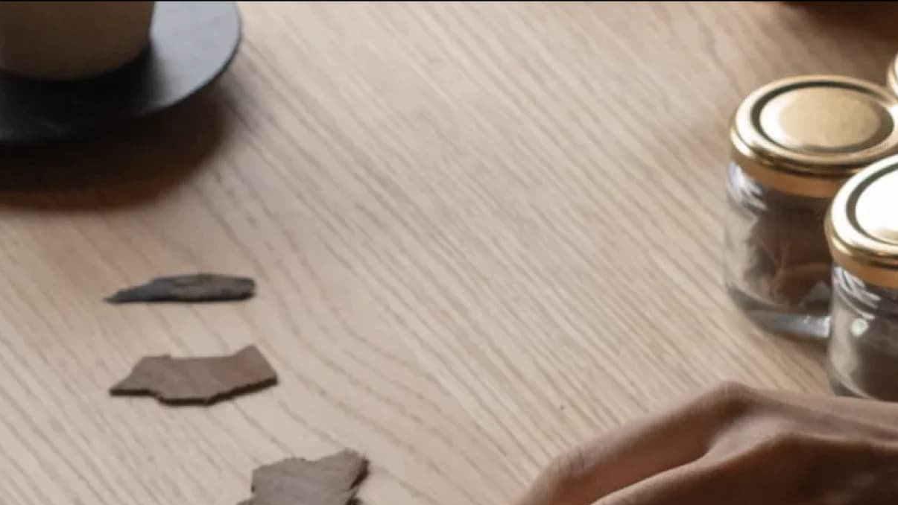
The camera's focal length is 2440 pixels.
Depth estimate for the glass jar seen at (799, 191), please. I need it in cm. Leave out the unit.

67.8

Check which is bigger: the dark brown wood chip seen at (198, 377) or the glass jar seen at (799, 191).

glass jar

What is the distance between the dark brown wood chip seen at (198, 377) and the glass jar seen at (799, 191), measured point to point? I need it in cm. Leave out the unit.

17.6

